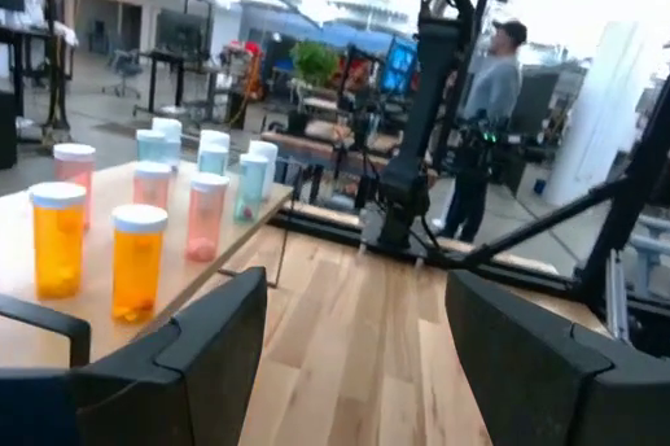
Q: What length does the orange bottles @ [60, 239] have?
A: 0.065m
